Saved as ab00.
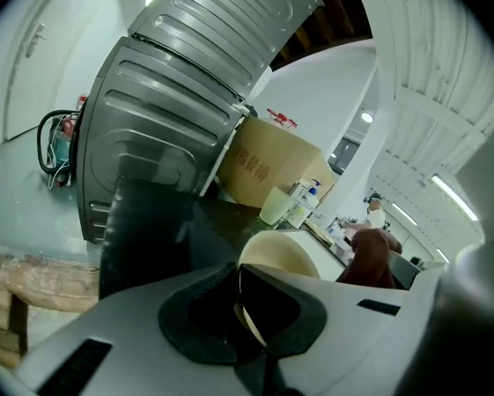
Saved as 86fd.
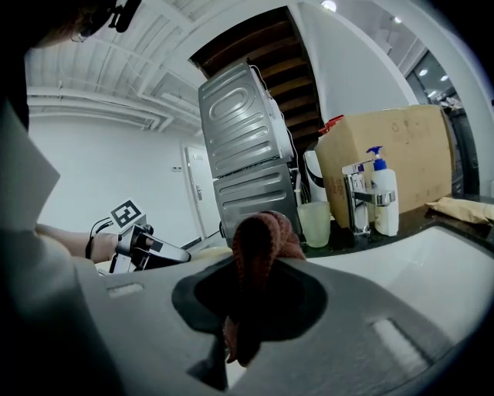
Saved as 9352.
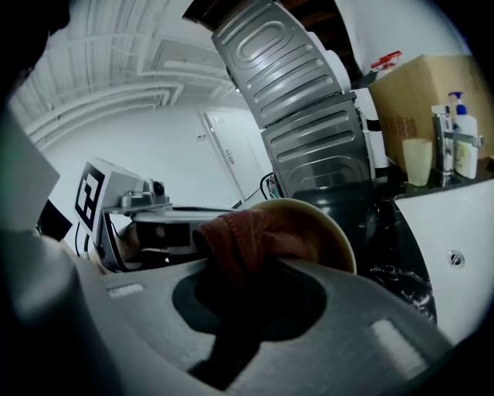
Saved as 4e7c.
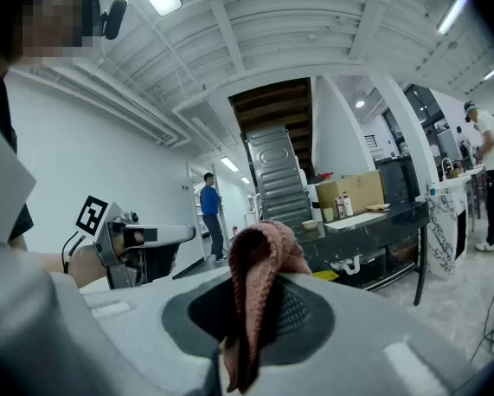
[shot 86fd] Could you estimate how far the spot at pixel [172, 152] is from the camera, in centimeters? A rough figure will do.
approximately 200 centimetres

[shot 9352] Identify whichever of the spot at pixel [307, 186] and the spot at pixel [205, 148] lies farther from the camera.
the spot at pixel [205, 148]

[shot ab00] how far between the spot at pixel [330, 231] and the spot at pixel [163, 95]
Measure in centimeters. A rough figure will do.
approximately 179 centimetres

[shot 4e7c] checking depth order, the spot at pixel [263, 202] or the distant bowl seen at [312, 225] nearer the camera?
the distant bowl seen at [312, 225]

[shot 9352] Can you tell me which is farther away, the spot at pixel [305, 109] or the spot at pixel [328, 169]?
the spot at pixel [328, 169]

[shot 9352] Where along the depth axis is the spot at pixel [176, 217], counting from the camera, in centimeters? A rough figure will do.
approximately 9 centimetres

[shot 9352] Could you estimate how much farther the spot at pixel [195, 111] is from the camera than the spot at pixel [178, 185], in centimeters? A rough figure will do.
approximately 26 centimetres

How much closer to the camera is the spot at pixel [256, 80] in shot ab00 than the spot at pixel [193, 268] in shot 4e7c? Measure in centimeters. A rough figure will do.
165 centimetres

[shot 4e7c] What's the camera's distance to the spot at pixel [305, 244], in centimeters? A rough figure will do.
approximately 61 centimetres

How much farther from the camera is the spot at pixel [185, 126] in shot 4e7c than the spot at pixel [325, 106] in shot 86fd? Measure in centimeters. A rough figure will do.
66 centimetres

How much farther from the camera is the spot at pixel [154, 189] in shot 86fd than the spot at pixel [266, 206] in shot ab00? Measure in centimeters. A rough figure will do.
121 centimetres

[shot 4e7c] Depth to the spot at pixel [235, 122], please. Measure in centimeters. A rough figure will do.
approximately 225 centimetres

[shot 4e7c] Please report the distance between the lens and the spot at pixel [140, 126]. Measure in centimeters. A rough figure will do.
approximately 149 centimetres

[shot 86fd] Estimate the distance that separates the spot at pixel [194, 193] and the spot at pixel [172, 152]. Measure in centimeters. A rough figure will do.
approximately 95 centimetres

